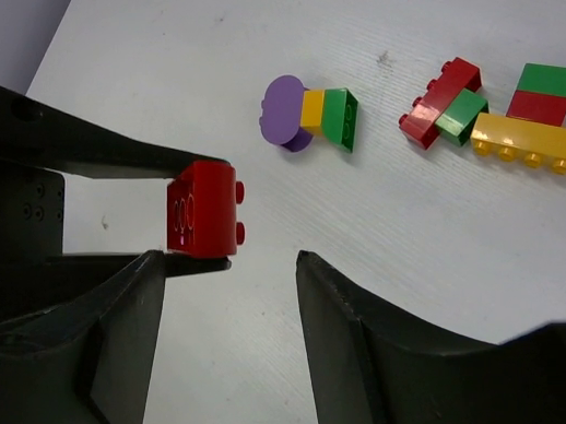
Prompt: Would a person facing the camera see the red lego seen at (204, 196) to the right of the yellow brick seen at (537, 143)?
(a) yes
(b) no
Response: a

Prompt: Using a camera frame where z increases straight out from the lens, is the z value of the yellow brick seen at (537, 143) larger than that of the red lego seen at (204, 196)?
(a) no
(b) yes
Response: b

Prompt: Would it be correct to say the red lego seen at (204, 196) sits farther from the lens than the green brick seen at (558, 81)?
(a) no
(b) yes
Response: a

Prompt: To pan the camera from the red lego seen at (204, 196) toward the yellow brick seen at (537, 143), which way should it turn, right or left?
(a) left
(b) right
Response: b

